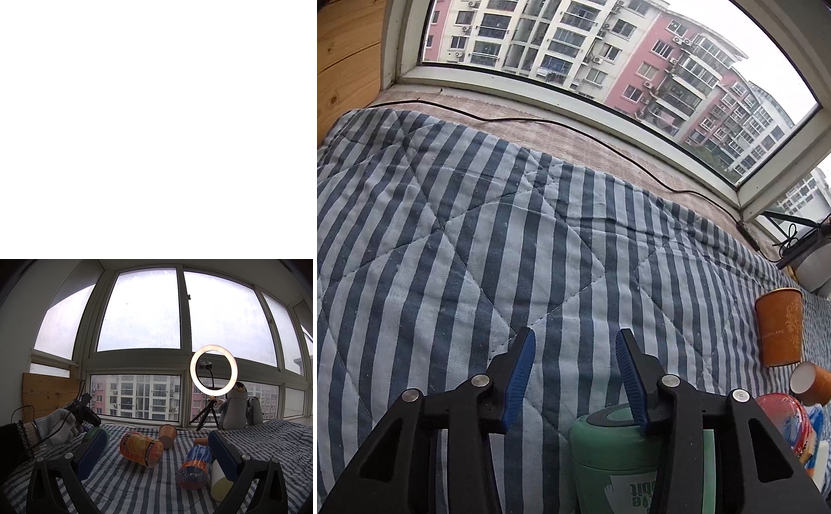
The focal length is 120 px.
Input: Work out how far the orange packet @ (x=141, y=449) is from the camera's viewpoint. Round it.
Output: 28 centimetres
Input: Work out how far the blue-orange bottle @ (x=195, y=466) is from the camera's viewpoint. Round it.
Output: 19 centimetres
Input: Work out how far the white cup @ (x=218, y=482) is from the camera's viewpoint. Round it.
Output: 15 centimetres
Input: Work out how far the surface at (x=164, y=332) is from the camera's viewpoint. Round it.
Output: 72 centimetres
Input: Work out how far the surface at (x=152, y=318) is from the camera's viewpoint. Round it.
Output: 72 centimetres
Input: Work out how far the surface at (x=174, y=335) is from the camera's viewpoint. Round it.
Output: 71 centimetres
